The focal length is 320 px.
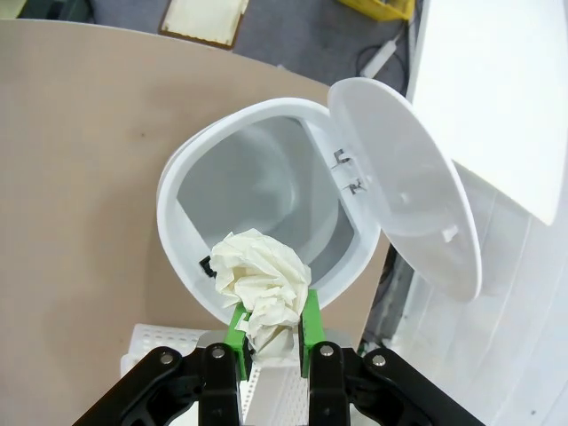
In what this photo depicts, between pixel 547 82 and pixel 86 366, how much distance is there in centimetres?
98.5

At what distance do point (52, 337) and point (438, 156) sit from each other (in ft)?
1.213

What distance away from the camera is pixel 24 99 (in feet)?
0.695

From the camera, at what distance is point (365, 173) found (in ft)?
0.575

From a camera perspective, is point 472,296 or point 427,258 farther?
point 427,258

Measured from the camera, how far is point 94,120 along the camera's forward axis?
0.245 m

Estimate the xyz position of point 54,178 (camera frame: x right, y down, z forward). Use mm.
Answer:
(-212, -39, 240)

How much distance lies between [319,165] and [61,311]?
29.0 centimetres

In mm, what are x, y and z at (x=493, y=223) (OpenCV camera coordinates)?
(849, 6, 1130)

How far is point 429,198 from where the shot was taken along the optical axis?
0.111m

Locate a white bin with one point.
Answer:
[192,177]

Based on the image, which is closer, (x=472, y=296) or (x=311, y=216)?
(x=472, y=296)

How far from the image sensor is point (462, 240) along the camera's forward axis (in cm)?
10.0

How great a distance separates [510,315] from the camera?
1.008 m

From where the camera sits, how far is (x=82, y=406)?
28.6 cm

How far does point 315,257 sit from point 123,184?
0.600 ft

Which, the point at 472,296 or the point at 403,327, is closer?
the point at 472,296

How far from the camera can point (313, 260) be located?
0.830 ft
